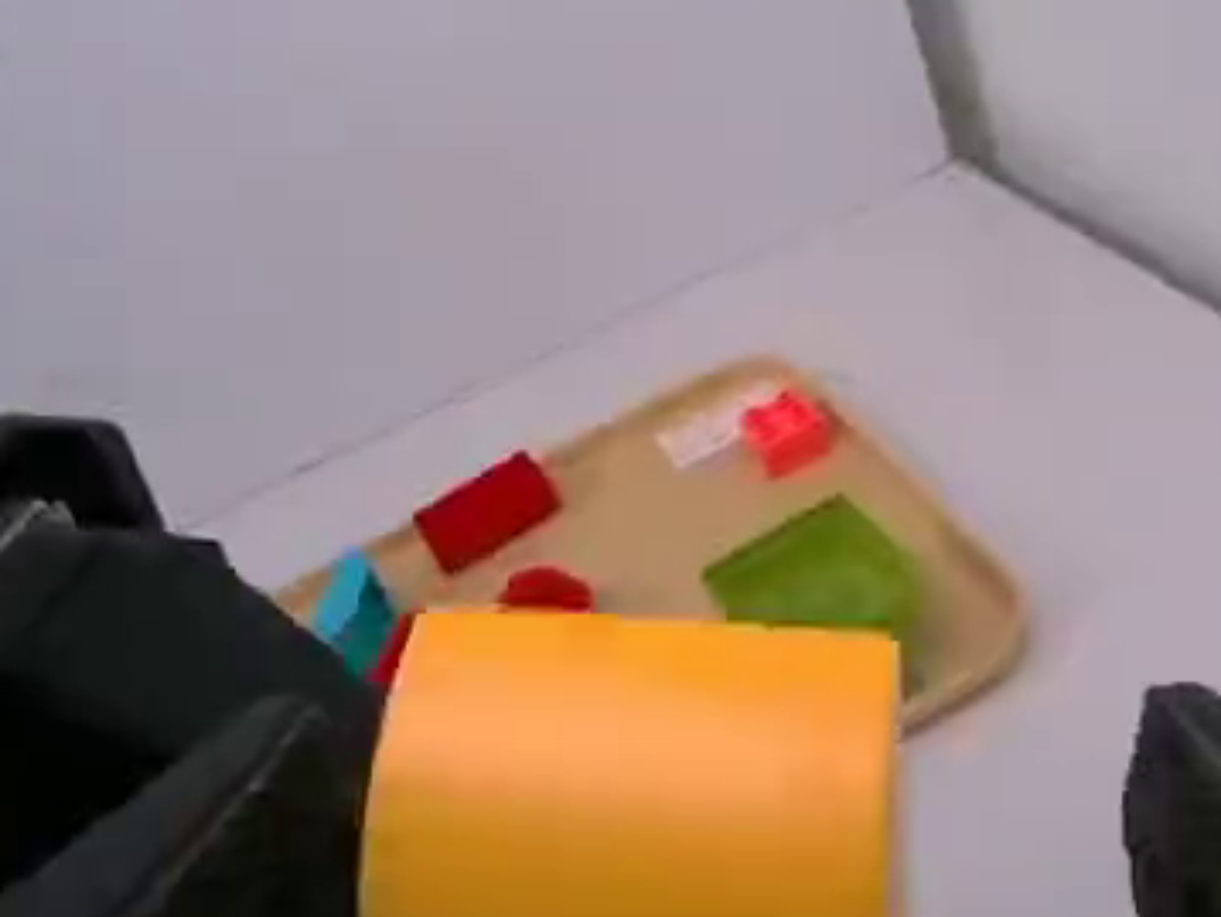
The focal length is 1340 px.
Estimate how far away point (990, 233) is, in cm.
75.7
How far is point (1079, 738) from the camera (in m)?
0.44
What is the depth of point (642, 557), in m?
0.59
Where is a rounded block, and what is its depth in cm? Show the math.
Position in the image: (632, 840)
Edges: (363, 840), (891, 840)
Size in the image = 891 − 363 = 528 px
Real size ≈ 3.3 cm
Distance from the camera = focal length × real size ÷ size in the image = 1340 × 3.3 ÷ 528 = 8.4 cm
